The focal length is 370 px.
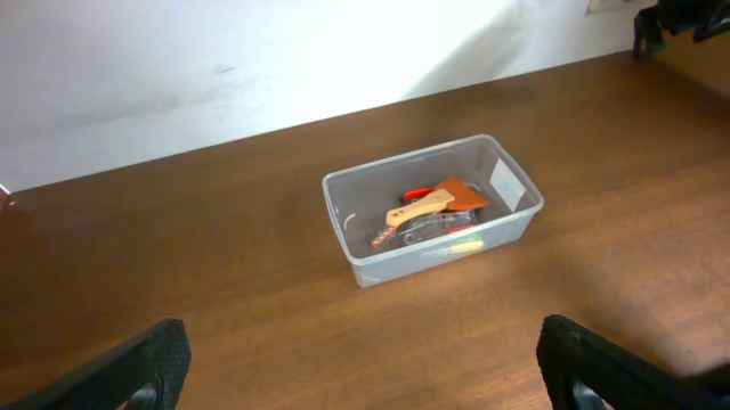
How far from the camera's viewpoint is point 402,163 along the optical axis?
64.7 centimetres

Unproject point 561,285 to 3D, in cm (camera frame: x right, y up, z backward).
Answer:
(30.7, -12.4, -57.7)

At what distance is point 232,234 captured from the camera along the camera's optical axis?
679mm

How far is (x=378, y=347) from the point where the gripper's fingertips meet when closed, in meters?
0.468

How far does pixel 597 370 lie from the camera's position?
72 millimetres

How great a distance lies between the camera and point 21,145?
0.722 m

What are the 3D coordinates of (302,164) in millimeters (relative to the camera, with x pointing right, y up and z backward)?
(-134, 88, -791)

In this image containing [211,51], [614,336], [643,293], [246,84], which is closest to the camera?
[614,336]

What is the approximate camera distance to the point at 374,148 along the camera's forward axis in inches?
31.93

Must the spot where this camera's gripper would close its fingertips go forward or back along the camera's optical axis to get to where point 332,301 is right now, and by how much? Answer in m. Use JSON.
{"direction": "forward", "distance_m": 0.486}

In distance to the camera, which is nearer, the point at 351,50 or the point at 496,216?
the point at 496,216

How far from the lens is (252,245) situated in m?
0.661

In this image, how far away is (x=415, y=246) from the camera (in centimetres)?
52.4

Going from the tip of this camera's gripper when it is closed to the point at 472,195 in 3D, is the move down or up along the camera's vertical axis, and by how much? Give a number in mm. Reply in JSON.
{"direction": "up", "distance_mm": 53}

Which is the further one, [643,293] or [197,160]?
[197,160]

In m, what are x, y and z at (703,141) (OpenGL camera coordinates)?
(0.708, 0.135, -0.769)

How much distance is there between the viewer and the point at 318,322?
1.838 feet

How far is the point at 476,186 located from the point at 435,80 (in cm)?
33.0

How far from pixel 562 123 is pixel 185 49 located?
2.632 ft

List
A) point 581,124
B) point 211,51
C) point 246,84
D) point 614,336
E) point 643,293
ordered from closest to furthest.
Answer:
point 614,336
point 643,293
point 211,51
point 246,84
point 581,124

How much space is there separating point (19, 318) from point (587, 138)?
1106 mm

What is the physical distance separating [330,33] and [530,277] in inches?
23.40

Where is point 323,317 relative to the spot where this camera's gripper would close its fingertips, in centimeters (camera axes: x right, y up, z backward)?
(-6.4, -13.6, -47.0)

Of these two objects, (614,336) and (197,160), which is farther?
(197,160)

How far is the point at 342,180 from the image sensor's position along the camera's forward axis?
632mm

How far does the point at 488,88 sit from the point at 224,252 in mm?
735

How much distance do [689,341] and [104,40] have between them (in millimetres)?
1036
